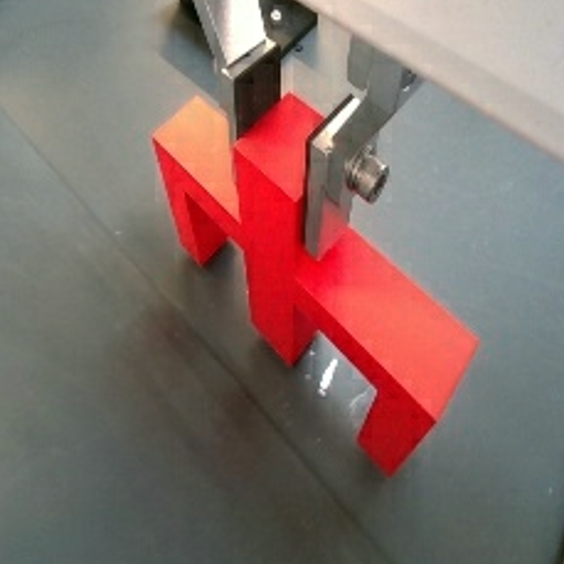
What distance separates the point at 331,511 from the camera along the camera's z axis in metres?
0.188

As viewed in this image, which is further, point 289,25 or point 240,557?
point 289,25

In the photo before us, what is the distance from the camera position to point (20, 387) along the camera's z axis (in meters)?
0.207

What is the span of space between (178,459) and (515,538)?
0.168m

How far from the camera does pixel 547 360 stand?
22.4cm

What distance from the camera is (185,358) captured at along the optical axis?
21.6cm

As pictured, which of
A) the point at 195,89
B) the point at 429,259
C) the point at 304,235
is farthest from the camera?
the point at 195,89

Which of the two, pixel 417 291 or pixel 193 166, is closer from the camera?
pixel 417 291

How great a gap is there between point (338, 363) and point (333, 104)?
16.4 cm

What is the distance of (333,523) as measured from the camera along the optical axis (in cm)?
18.6

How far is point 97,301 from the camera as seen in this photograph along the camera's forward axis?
226 millimetres

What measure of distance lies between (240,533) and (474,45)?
17.7 centimetres

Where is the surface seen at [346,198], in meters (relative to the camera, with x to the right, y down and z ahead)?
(0.021, -0.021, 0.129)

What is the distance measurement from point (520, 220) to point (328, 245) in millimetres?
185

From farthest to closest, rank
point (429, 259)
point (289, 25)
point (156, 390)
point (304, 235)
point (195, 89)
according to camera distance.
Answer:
point (289, 25), point (195, 89), point (429, 259), point (156, 390), point (304, 235)

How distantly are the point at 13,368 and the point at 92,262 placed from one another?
2.45 inches

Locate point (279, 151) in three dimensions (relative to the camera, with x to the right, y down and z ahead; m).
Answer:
(-0.001, -0.036, 0.139)

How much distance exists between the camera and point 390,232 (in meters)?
0.257

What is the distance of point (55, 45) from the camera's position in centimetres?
33.5

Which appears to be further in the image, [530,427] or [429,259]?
[429,259]

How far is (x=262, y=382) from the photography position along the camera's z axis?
0.217 metres

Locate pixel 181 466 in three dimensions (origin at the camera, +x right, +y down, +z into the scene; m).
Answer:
(-0.052, 0.071, 0.194)

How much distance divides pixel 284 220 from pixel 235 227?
39mm
